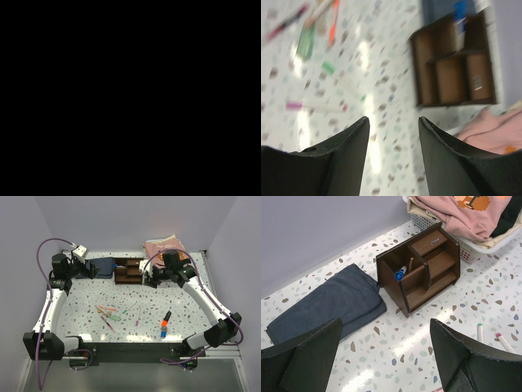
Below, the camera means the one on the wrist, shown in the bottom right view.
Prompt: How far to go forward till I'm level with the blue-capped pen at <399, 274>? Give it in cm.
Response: 16.3 centimetres from the fingertips.

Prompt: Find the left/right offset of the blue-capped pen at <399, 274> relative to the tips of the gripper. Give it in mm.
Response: 21 millimetres to the right, roughly.

